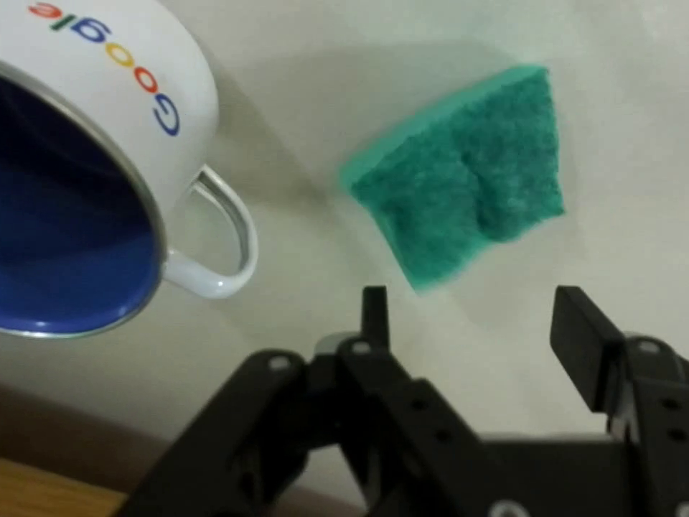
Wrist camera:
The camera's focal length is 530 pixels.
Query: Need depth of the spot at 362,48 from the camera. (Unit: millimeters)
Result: About 194mm.
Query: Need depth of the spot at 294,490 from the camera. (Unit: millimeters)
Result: About 420mm.
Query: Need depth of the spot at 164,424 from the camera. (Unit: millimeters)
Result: About 370mm.
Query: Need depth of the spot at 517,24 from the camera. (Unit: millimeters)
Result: About 185mm.
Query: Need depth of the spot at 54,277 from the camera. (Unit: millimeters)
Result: About 193mm.
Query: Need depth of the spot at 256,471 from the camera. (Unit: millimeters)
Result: About 96mm.
